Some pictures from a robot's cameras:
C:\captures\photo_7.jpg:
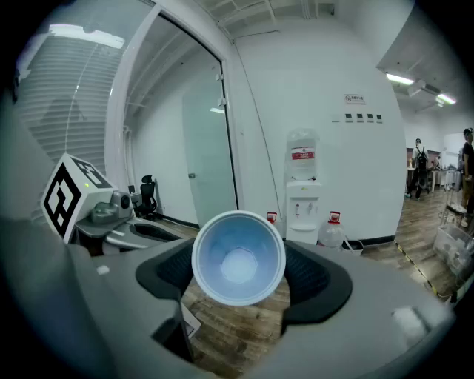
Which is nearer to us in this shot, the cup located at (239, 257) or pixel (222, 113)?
The cup located at (239, 257)
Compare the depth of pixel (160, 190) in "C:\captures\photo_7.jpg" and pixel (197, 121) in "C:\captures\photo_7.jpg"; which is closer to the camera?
Pixel (197, 121) in "C:\captures\photo_7.jpg"
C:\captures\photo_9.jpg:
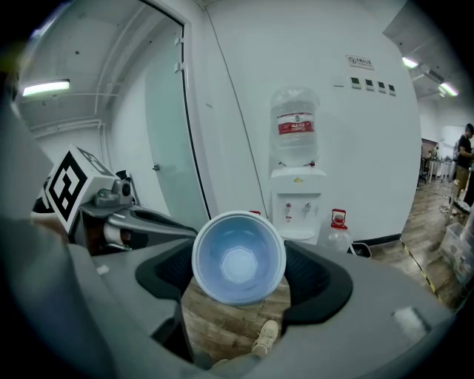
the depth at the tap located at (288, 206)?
0.63 m
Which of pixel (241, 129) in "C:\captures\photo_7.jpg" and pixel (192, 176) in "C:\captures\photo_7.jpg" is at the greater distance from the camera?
Pixel (192, 176) in "C:\captures\photo_7.jpg"
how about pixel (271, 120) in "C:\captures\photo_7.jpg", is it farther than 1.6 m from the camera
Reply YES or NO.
NO
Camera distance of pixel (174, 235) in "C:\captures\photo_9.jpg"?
0.10 m
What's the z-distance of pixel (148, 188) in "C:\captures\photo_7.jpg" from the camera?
2.19 m
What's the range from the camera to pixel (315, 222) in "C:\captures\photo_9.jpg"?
0.57 m
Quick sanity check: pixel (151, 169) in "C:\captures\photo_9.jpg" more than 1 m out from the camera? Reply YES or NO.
YES
